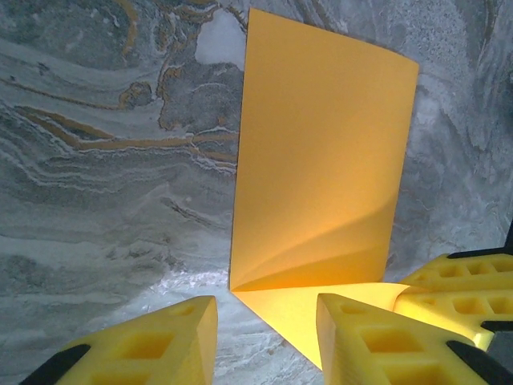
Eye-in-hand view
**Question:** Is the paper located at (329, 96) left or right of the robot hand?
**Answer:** Right

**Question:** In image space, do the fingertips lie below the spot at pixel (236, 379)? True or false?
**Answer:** False

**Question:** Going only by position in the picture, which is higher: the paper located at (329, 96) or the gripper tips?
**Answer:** The paper located at (329, 96)

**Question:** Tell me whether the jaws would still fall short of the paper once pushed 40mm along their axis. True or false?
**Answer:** True

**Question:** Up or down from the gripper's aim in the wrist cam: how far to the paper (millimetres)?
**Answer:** Up: 51mm

